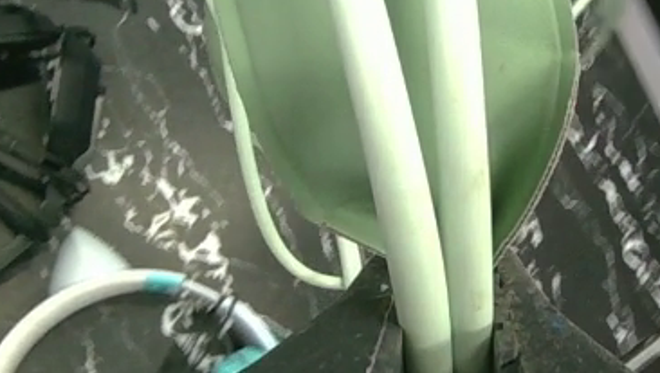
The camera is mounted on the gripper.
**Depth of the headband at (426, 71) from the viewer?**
around 10.1 cm

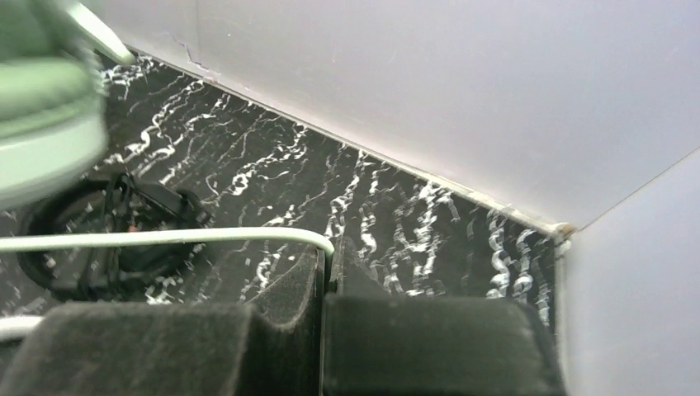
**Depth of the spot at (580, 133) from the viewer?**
around 54.3 cm

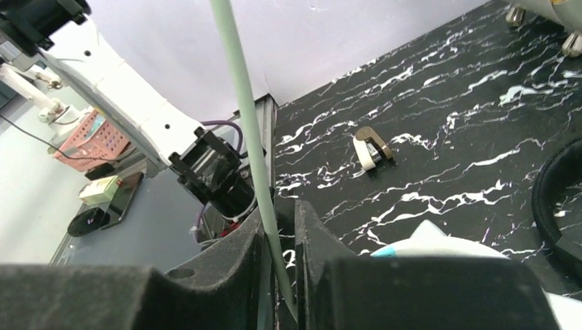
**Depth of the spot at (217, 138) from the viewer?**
around 47.6 cm

